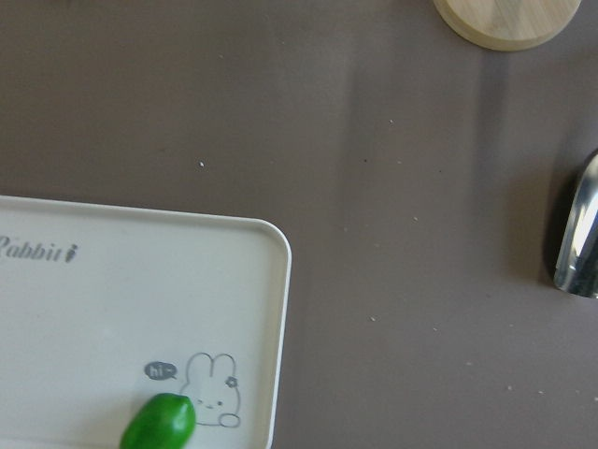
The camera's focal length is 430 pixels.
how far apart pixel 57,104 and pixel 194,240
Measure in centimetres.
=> My estimate is 17.8 cm.
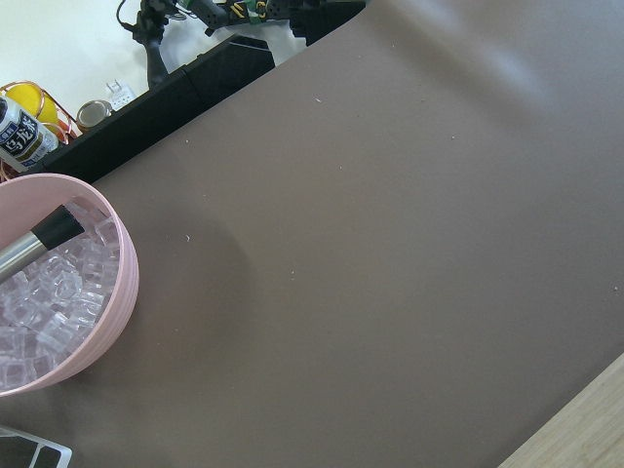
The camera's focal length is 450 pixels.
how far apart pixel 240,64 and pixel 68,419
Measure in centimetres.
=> My estimate is 42.2 cm.
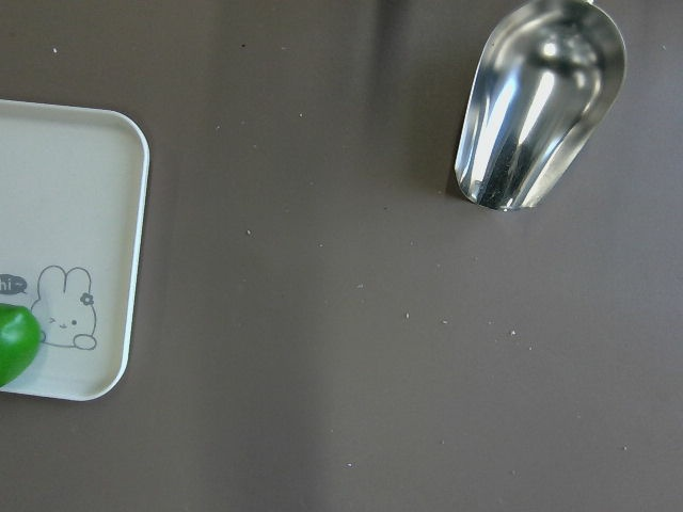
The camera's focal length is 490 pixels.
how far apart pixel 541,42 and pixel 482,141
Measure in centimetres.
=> My estimate is 7.9 cm.
